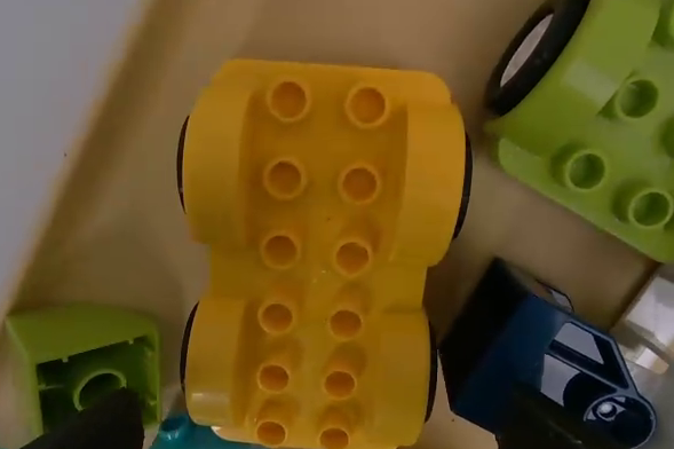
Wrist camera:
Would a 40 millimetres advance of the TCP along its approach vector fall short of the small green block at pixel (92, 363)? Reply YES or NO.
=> NO
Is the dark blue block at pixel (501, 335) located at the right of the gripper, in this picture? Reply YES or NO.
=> YES
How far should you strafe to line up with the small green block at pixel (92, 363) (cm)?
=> Left by 6.1 centimetres
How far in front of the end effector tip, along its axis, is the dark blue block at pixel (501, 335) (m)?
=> Around 0.011 metres
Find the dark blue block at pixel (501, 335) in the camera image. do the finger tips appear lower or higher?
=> Lower
